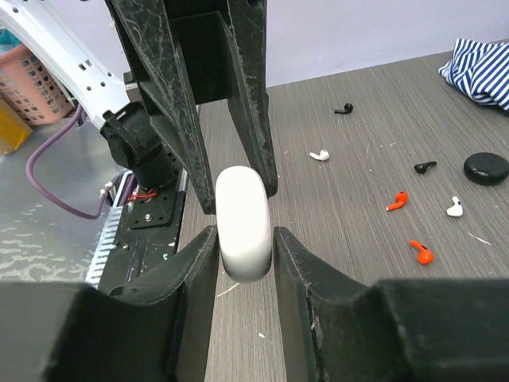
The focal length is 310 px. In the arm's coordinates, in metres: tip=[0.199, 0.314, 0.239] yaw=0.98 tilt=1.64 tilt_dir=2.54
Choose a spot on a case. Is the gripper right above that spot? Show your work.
Case: pixel (245, 215)
Going straight down, the gripper lands at: (245, 231)
Offset right in the image ≈ 0.006 m
Offset up in the image ≈ -0.016 m, ignoring height (the point only appears above the landing spot because of the viewpoint)
Image right, in the arm's axes = (cos(yaw), sin(yaw)) = (cos(0.98), sin(0.98)) = (0.557, 0.830)
Image up, in the arm's axes = (-sin(yaw), cos(yaw)) = (-0.830, 0.557)
Move = offset right × image right + offset up × image up = 0.006 × (0.557, 0.830) + (-0.016) × (-0.830, 0.557) = (0.017, -0.004) m
Target = tip + move = (0.199, 0.314) + (0.017, -0.004) = (0.216, 0.310) m
Length of the move = √(0.017² + (-0.004)²) = 0.017 m
Lined up (within 0.02 m)? 0.017 < 0.02, so yes
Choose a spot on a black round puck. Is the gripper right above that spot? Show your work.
Black round puck: pixel (486, 168)
Going straight down, the gripper lands at: (245, 231)
Offset right in the image ≈ 0.274 m
Offset up in the image ≈ 0.207 m
Image right, in the arm's axes = (cos(yaw), sin(yaw)) = (cos(0.98), sin(0.98)) = (0.557, 0.830)
Image up, in the arm's axes = (-sin(yaw), cos(yaw)) = (-0.830, 0.557)
Move = offset right × image right + offset up × image up = 0.274 × (0.557, 0.830) + 0.207 × (-0.830, 0.557) = (-0.019, 0.343) m
Target = tip + move = (0.199, 0.314) + (-0.019, 0.343) = (0.180, 0.657) m
Length of the move = √((-0.019)² + 0.343²) = 0.344 m
Lined up (within 0.02 m)? 0.344 ≥ 0.02, so no
